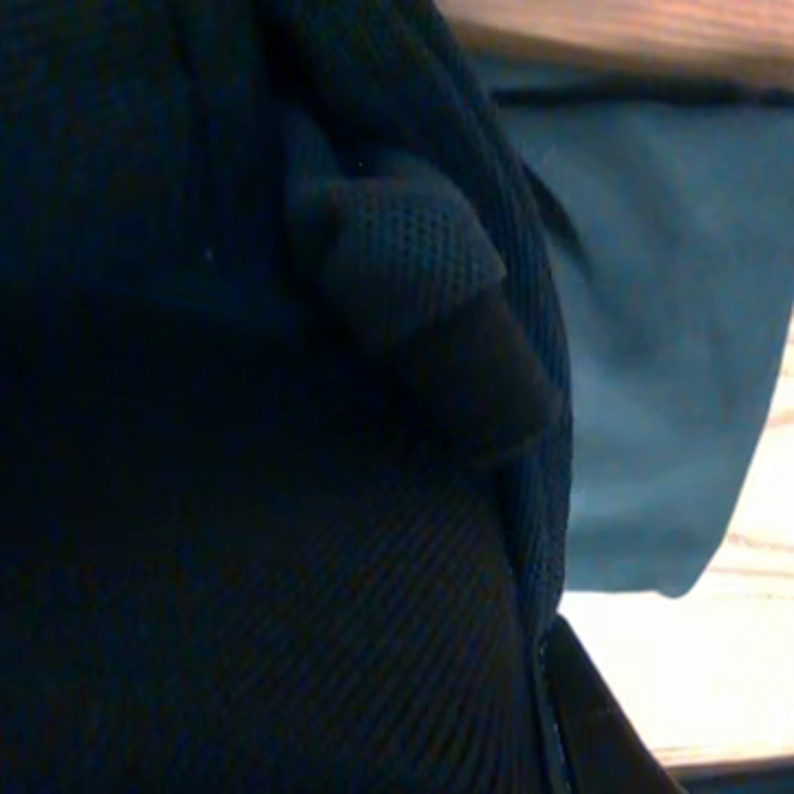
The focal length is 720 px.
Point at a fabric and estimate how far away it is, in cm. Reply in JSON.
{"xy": [671, 162], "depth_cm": 19.1}
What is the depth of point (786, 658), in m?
0.313
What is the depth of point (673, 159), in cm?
19.1
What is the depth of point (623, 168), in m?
0.191
